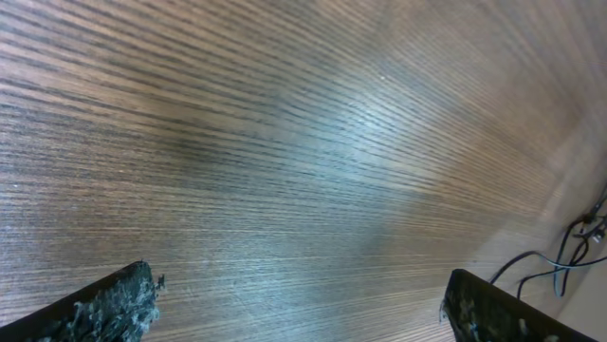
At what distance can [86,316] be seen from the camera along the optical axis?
0.067 meters

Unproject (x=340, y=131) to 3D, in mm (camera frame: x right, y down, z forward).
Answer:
(17, -18, 139)

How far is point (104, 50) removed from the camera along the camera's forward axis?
83 mm

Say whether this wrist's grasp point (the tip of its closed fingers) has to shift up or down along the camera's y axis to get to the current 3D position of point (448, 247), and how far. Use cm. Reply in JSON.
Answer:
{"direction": "down", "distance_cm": 2.7}

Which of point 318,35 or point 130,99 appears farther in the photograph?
point 318,35

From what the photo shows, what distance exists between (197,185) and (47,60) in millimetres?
55

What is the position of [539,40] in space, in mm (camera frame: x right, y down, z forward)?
(156, -87, 202)

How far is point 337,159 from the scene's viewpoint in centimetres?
14.4

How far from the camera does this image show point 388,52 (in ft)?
0.448

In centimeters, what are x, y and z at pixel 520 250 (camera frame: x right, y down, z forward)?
(25.2, 9.1, 35.6)

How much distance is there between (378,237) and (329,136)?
0.083m

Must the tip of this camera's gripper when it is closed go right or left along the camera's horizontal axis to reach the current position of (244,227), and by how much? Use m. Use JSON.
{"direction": "left", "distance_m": 0.024}

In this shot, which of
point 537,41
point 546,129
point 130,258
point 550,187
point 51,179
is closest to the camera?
point 51,179

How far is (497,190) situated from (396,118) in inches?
6.27

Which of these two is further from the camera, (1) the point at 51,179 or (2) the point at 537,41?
(2) the point at 537,41

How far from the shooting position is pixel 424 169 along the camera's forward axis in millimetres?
186

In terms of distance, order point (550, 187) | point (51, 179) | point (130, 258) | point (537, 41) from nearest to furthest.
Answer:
point (51, 179) < point (130, 258) < point (537, 41) < point (550, 187)

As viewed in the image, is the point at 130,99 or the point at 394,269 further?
the point at 394,269

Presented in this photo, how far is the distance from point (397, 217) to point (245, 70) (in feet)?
0.431

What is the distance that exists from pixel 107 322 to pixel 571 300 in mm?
958

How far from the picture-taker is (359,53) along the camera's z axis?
0.422ft

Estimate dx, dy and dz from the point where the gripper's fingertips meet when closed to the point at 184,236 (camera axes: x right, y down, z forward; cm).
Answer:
(-4.5, -0.9, 2.2)

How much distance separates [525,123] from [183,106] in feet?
0.833

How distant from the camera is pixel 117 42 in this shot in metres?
0.084

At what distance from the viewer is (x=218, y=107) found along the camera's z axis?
105 millimetres

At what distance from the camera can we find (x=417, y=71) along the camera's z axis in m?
0.151

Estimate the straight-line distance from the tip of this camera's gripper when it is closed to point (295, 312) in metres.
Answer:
0.088
